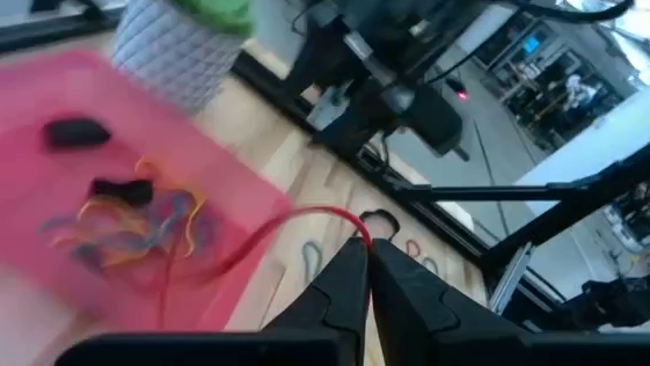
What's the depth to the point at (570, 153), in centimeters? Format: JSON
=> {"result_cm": 341.7}
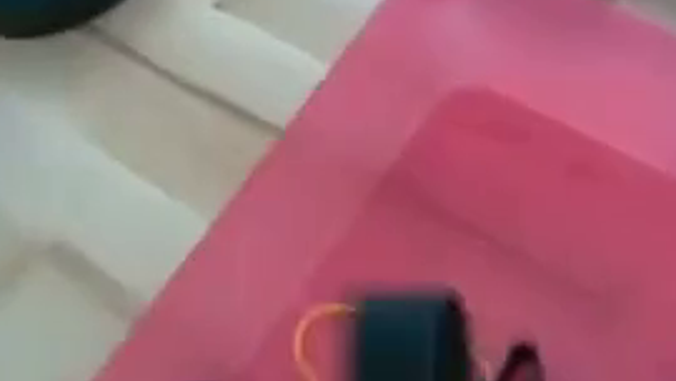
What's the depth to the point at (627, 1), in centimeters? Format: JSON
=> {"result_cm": 35.6}
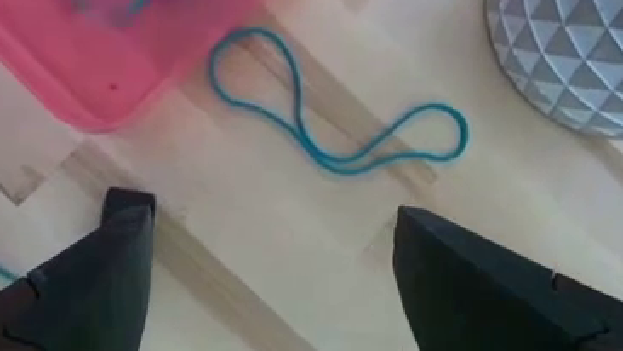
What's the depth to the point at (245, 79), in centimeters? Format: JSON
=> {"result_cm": 26.1}
